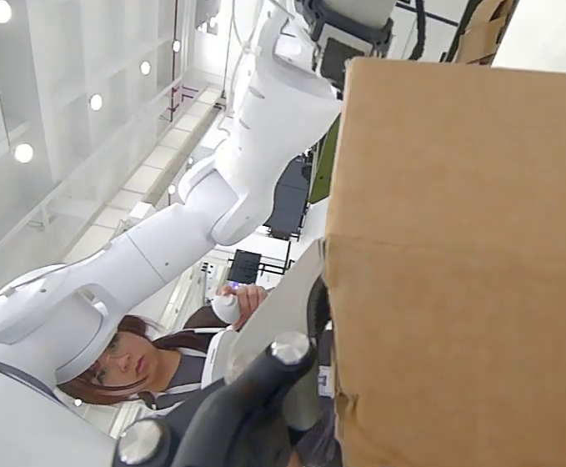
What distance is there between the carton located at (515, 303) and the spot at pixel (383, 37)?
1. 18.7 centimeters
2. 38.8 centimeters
1
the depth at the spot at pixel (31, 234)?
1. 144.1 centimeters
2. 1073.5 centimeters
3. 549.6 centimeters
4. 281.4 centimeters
3
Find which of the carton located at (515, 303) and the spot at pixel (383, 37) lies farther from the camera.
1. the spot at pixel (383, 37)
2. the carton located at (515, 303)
1
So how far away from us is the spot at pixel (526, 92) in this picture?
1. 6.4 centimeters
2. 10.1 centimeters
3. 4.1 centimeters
2
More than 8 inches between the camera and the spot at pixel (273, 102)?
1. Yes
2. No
1
